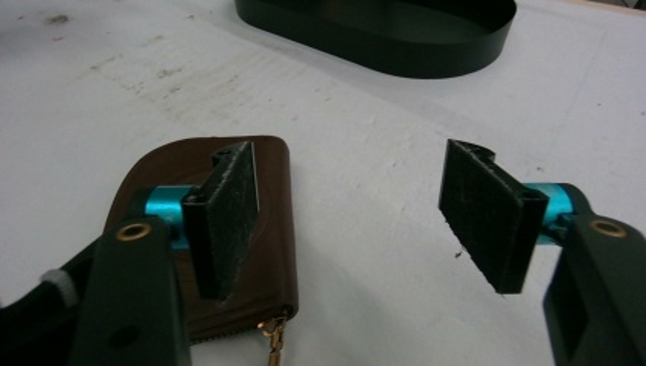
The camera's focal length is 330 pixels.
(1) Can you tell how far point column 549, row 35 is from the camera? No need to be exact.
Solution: roughly 12 inches
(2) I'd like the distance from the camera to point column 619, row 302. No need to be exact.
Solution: roughly 2 inches
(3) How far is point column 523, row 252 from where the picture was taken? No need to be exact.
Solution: roughly 3 inches
